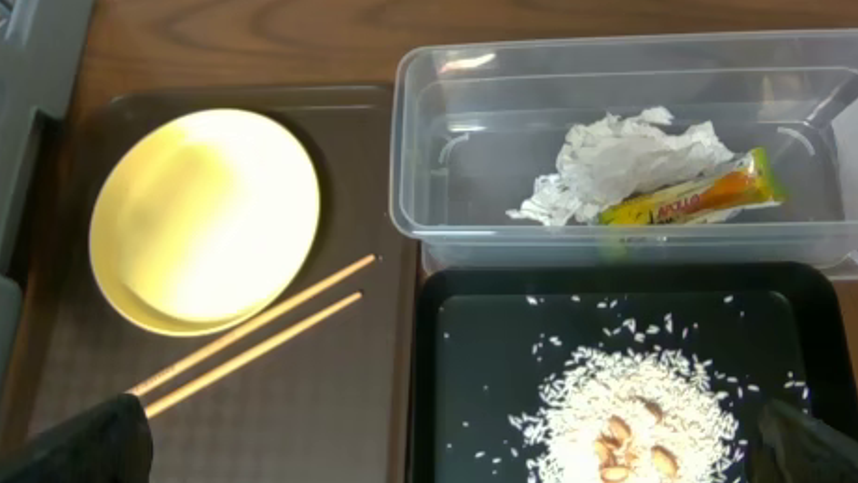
remaining gripper advance to the black tray near [771, 332]?
273 mm
How far should you strafe to line up with the white tissue?
129 mm right
Which way should the end effector shift to line up with the black tray near [771, 332], left or right?
right
Along the direction of approach, how far does the white tissue lie ahead of the tips?
351 mm
